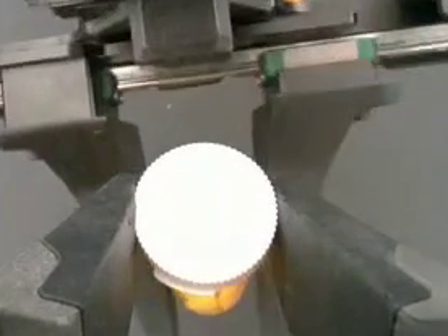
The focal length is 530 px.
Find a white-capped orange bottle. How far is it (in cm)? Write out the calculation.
Position in the image: (206, 216)
Edge pixels: (136, 184), (263, 260)
Span in the image = √((263 − 136)² + (260 − 184)²) = 148 px
True span ≈ 2.6 cm
Depth = focal length × true span ÷ span in the image = 530 × 2.6 ÷ 148 = 9.3 cm
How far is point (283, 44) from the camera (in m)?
0.133
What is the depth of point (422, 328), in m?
0.053
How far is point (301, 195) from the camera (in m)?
0.094
